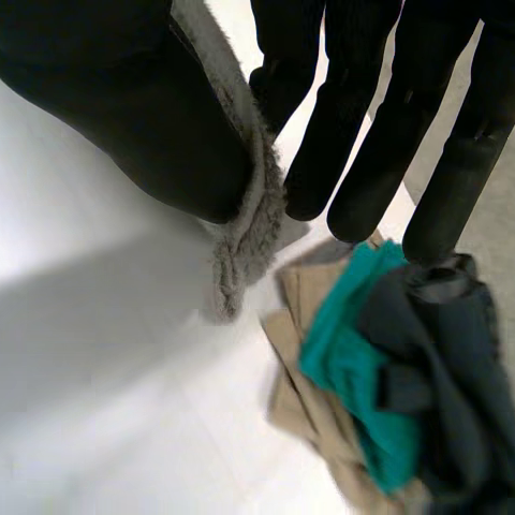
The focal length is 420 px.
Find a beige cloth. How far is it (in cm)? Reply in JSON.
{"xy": [312, 413], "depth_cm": 34.8}
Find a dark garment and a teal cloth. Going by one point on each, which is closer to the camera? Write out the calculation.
Dark garment: at (431, 319), depth ~ 29.3 cm
Teal cloth: at (338, 359), depth ~ 32.3 cm
Depths: 29.3 < 32.3
Closer to the camera: dark garment
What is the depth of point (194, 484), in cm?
28.5
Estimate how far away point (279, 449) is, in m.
0.345
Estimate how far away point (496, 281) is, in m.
0.701
